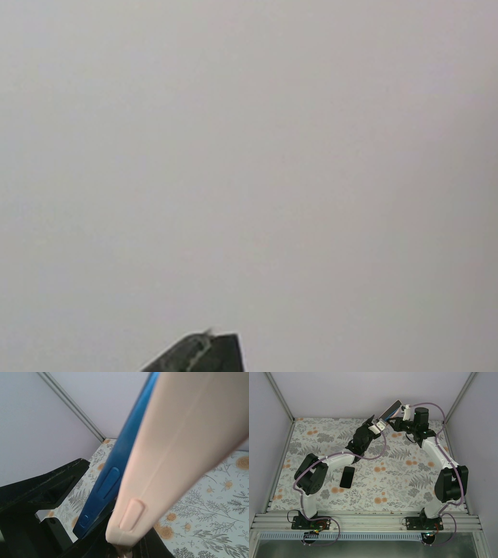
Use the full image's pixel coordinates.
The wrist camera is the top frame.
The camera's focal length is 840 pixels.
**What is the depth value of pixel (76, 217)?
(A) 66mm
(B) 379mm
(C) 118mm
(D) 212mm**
(B) 379mm

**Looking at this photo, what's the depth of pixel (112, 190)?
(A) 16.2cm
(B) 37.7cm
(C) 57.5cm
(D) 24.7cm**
(B) 37.7cm

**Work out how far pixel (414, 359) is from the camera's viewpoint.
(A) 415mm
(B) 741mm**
(A) 415mm

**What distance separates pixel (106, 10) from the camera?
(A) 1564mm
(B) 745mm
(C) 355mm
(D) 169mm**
(C) 355mm

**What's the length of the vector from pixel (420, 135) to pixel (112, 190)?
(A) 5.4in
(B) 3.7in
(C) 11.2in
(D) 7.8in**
(A) 5.4in

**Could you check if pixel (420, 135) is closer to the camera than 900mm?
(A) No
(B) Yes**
(B) Yes

